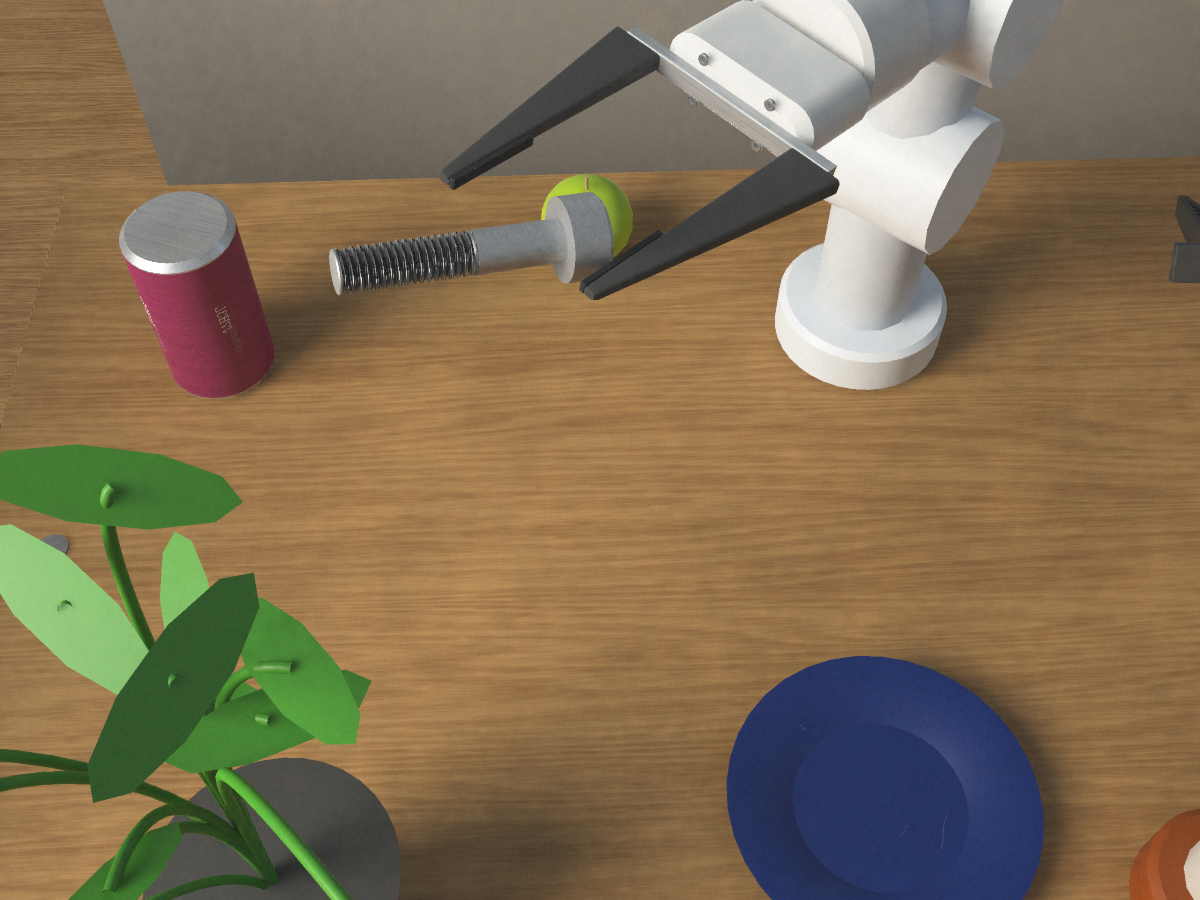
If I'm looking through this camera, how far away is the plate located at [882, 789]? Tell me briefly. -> That's 68.9 centimetres.
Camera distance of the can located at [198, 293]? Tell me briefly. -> 76.4 centimetres or so.
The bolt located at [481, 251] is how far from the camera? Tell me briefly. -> Depth: 44.8 centimetres.
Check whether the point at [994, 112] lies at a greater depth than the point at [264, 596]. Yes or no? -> yes
